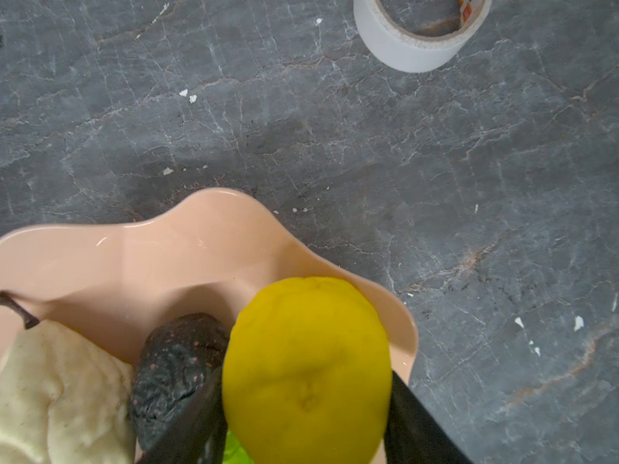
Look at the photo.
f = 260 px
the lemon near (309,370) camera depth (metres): 0.077
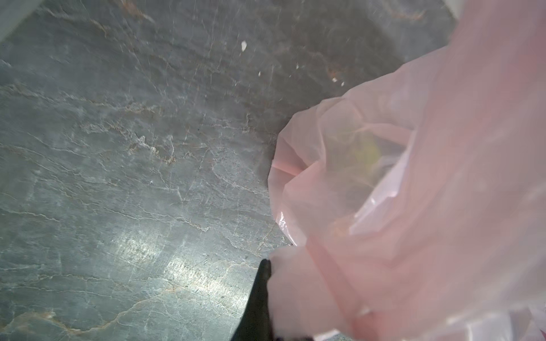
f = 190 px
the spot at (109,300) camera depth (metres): 0.186
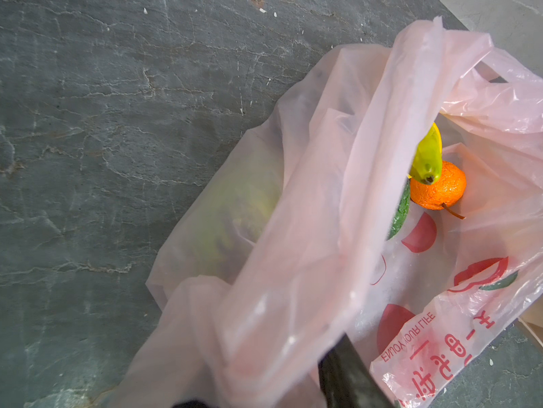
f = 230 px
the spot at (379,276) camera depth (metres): 0.223
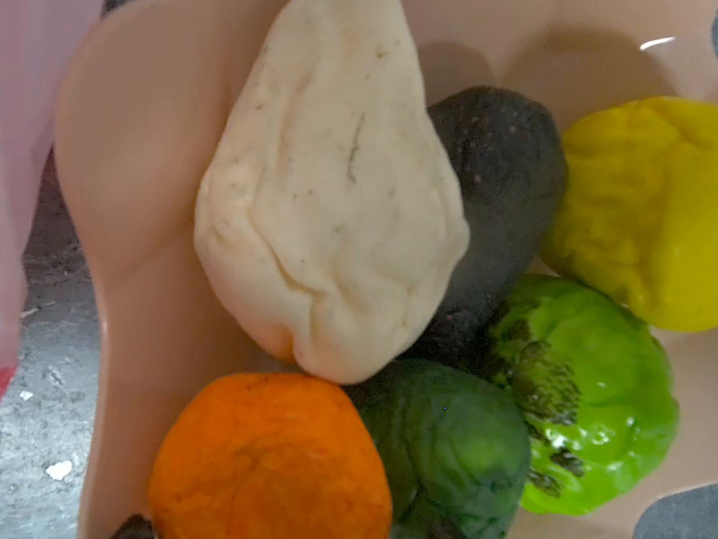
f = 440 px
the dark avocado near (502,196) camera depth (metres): 0.132
